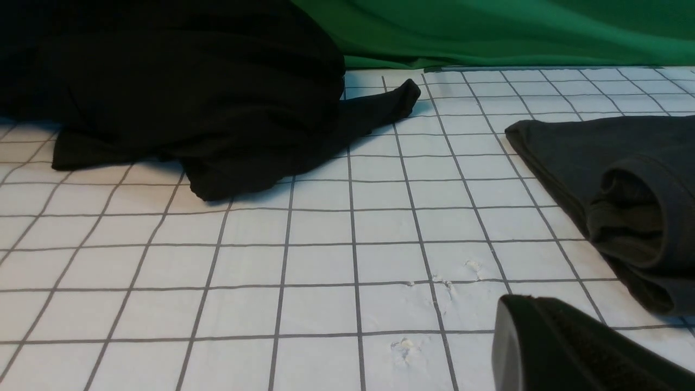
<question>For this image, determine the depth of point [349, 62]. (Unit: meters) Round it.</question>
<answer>0.61m.</answer>
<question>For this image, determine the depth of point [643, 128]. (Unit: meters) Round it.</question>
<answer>0.46m.</answer>
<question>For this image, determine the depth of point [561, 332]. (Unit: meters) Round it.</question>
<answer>0.09m.</answer>
